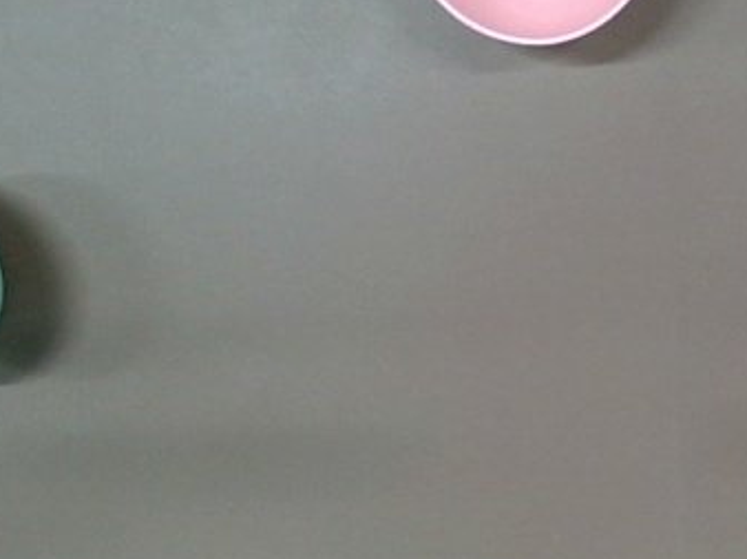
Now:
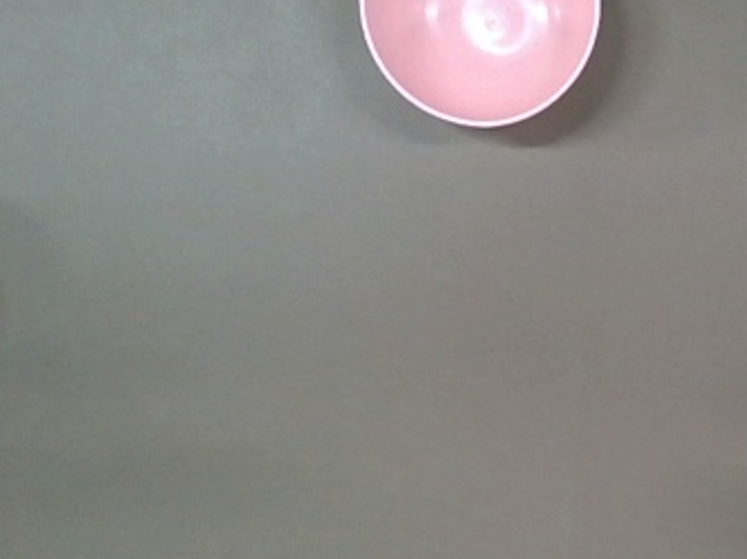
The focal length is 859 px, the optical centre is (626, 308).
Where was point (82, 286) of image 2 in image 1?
[159, 259]
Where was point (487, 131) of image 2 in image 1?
[552, 49]
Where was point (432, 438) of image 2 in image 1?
[527, 385]
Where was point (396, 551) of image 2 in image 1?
[502, 503]
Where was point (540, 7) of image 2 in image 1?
out of view
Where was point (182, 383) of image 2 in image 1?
[269, 349]
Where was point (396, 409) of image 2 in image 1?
[487, 358]
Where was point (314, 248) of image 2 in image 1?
[385, 197]
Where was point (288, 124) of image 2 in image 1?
[343, 67]
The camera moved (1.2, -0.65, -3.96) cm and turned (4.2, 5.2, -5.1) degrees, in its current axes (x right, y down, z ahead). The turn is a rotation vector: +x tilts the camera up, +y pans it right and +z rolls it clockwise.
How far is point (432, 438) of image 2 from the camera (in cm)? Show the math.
Same point in image 1: (527, 385)
Lens distortion: small
Corrected for the turn = (527, 385) rotated by (-4.2, -5.2, 5.1) degrees = (436, 438)
Parallax in x = 436 - 432 = 4 px, too small to triangulate
Estimated depth: about 56.9 cm
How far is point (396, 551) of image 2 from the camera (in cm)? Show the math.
Same point in image 1: (502, 503)
Lens distortion: small
Corrected for the turn = (502, 503) rotated by (-4.2, -5.2, 5.1) degrees = (397, 559)
Parallax in y = 559 - 551 = 8 px, too small to triangulate
Estimated depth: about 58.1 cm
